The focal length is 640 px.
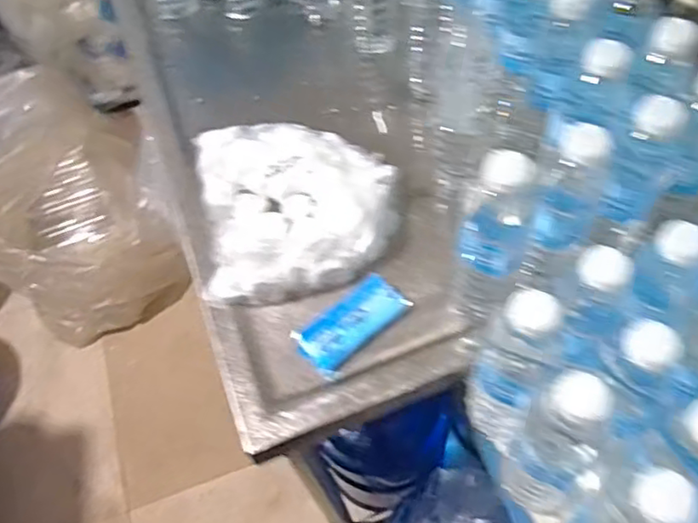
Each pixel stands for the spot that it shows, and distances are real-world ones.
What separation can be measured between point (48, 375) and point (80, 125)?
2.025 feet

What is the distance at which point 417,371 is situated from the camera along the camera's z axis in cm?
58.7

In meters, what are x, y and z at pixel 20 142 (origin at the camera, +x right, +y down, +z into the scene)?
(-0.745, -0.271, 1.513)

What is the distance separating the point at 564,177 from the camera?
494 millimetres

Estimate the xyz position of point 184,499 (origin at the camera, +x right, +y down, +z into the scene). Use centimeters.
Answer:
(-35.4, 51.5, 140.8)

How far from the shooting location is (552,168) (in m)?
0.496

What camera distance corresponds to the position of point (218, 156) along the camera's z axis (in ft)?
2.306

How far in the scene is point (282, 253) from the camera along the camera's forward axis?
613mm

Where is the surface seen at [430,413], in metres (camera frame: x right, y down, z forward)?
(0.139, 0.259, 1.077)

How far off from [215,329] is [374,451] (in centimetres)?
56.5

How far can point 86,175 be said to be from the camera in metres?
1.761

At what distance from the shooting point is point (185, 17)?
907 millimetres

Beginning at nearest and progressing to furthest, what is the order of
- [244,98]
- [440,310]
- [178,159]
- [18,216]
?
[440,310]
[178,159]
[244,98]
[18,216]

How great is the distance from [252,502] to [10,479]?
21.57 inches

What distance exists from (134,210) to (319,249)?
965 mm

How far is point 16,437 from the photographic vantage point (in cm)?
156.8

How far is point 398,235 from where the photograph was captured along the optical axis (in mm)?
652

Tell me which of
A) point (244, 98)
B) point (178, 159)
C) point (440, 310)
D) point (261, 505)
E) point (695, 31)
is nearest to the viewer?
point (695, 31)

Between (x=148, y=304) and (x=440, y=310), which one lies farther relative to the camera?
(x=148, y=304)

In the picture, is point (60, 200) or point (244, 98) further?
point (60, 200)

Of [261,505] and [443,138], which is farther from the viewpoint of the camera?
[261,505]

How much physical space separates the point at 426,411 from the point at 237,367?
55.2 cm

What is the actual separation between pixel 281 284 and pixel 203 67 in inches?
18.66
